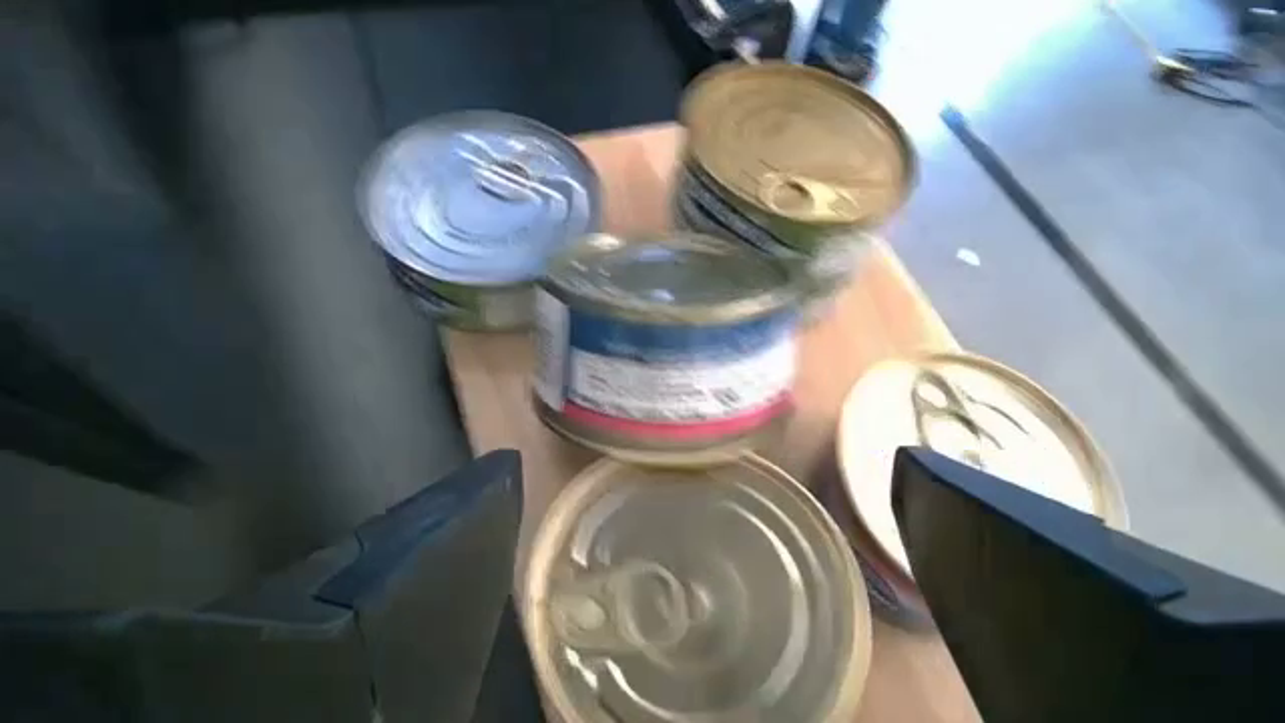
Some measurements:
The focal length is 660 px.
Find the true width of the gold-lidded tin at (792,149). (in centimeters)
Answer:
8.5 cm
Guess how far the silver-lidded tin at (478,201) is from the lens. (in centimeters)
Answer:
24.0 cm
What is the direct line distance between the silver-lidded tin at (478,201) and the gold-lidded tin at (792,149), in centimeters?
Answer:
11.5 cm
